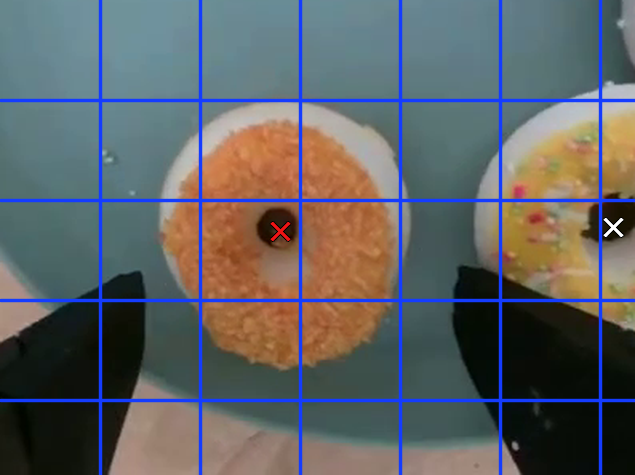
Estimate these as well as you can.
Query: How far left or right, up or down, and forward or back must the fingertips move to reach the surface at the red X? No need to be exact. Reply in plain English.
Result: It needs 3 mm left, 7 mm up and 10 mm forward.
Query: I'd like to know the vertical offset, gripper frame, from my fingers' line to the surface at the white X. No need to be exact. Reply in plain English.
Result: 11 mm up in the tool frame.
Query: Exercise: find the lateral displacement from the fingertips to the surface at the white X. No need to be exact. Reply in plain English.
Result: Maybe 68 mm right.
